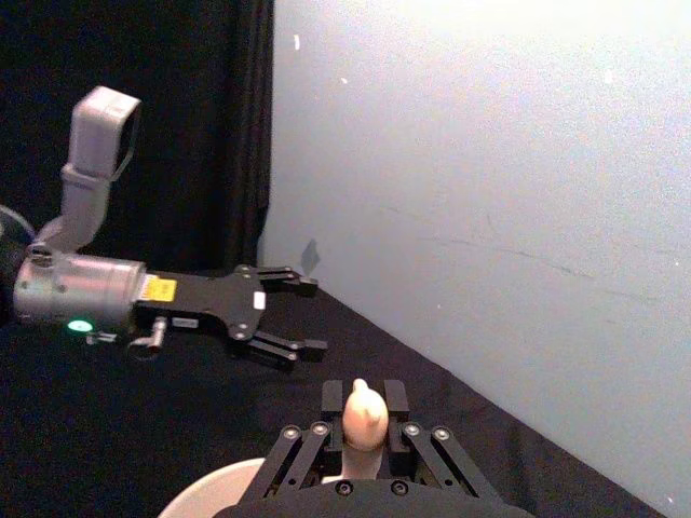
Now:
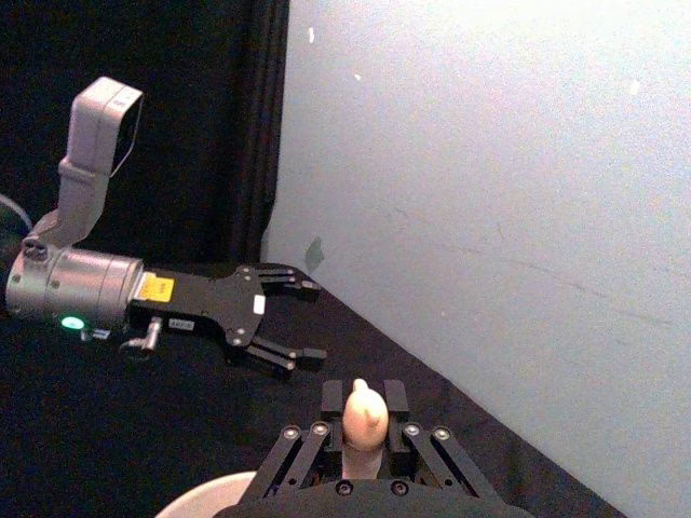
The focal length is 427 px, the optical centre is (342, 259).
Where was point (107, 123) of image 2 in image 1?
[107, 129]
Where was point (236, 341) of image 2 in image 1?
[239, 335]
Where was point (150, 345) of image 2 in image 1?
[156, 343]
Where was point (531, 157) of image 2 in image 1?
[515, 148]
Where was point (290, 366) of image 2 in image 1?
[293, 357]
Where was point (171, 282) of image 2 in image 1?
[173, 282]
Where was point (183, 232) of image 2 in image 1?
[179, 241]
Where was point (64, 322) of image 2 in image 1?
[71, 325]
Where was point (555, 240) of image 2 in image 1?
[542, 226]
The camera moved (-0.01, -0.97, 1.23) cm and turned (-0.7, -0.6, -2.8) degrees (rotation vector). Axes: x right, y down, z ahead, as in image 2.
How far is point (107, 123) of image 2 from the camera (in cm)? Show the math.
In image 1: (107, 129)
Lens distortion: small
Without the rotation = (107, 129) rotated by (0.7, 0.6, 2.8) degrees = (119, 113)
Parallax in x = 119 - 107 = 12 px
Pixels from centre = 119 - 342 = -223 px
Depth = (focal length * move right - pixels from centre * move ahead) / parallax = (427 * (-0.01) - (-223) * 1.23) / 12 = (-4.27 - (-274.29)) / 12 = 270.02 / 12 = 22.5 cm
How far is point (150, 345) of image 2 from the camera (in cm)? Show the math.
In image 1: (156, 343)
Lens distortion: small
Without the rotation = (156, 343) rotated by (0.7, 0.6, 2.8) degrees = (158, 328)
Parallax in y = 328 - 345 = -17 px
Pixels from centre = 328 - 259 = 69 px
Depth = (focal length * move down - pixels from centre * move ahead) / parallax = (427 * (-0.97) - 69 * 1.23) / (-17) = (-414.19 - 84.87) / (-17) = -499.06 / (-17) = 29.4 cm
